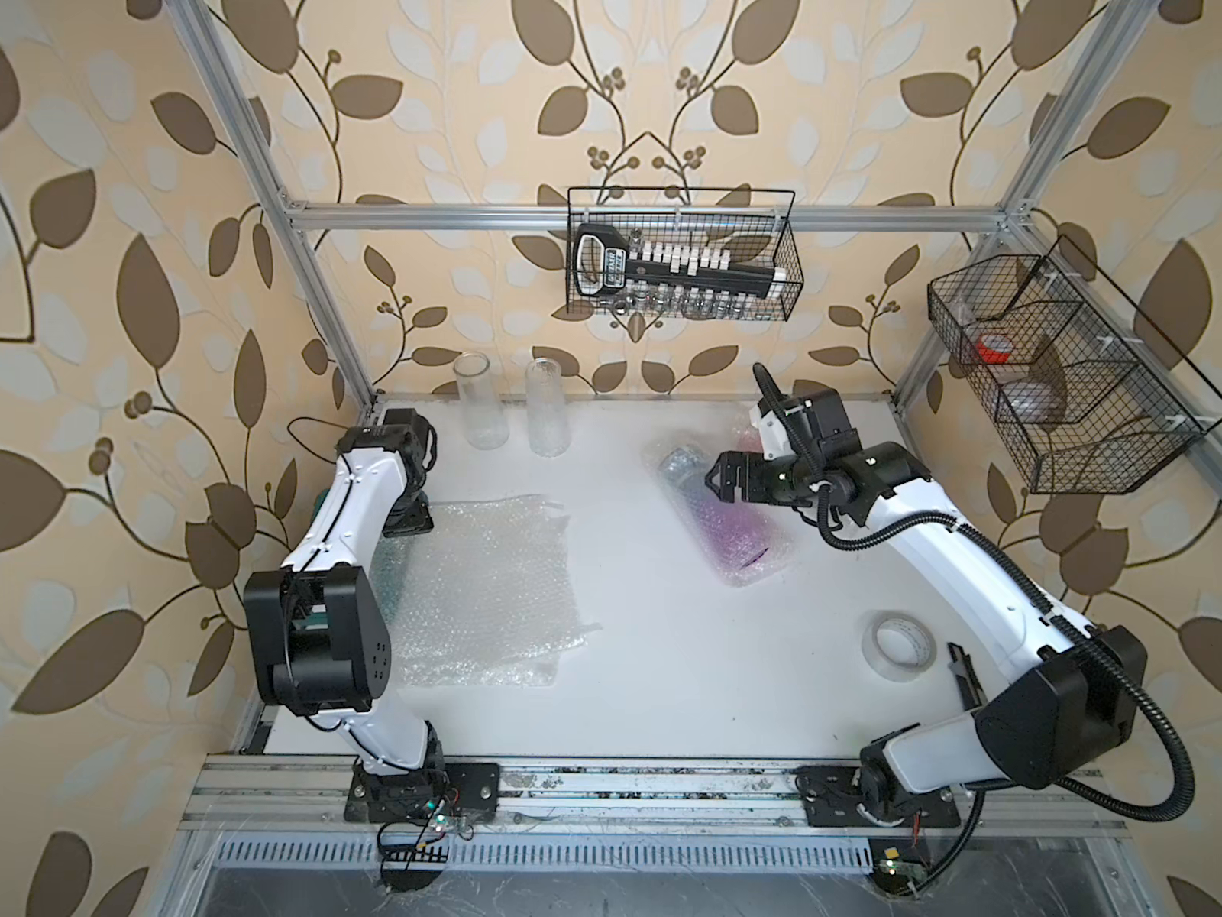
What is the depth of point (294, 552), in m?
0.492
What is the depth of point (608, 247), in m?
0.835
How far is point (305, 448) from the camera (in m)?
0.705
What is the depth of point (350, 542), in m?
0.503
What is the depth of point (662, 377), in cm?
122.7
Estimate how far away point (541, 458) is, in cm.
113.4
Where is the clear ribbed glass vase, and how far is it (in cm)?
(550, 432), 114.9 cm
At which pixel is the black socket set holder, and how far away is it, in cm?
(605, 259), 85.4 cm
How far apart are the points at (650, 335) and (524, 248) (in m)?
0.305
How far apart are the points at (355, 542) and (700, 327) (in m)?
0.833
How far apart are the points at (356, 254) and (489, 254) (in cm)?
24.3
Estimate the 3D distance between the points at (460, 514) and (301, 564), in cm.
52.6
